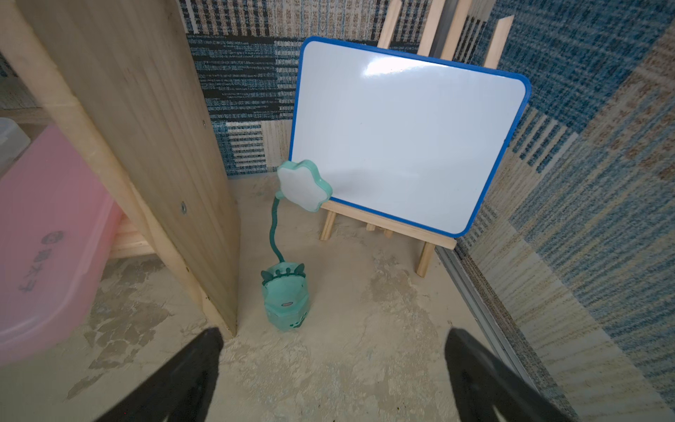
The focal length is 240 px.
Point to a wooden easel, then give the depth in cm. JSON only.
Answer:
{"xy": [386, 222], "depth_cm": 38.2}

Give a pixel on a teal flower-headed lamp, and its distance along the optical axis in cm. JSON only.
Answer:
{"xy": [287, 302], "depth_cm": 29.0}

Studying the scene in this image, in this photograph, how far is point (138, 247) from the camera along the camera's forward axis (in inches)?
6.75

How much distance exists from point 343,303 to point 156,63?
34.3cm

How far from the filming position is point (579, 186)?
0.929 ft

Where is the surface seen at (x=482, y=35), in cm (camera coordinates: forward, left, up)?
(39.0, -24.5, 26.6)

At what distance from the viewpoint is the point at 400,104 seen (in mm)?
323

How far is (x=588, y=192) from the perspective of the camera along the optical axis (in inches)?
10.82

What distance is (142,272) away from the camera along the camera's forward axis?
0.38 m

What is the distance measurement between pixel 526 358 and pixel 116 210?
0.54 metres

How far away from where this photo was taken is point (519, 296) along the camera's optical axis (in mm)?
374

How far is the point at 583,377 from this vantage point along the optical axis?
0.29m

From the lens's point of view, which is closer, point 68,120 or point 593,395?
point 68,120

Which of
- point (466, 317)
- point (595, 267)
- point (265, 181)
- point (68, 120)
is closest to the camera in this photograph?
point (68, 120)

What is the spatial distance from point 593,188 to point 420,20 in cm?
38.1

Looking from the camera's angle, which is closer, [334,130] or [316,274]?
[334,130]

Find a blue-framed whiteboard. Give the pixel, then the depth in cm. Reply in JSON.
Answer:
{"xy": [401, 135], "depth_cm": 33.6}

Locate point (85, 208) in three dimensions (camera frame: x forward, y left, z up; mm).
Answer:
(160, 167, 0)

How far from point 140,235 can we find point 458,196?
36.7 centimetres

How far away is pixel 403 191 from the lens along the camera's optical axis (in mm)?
364
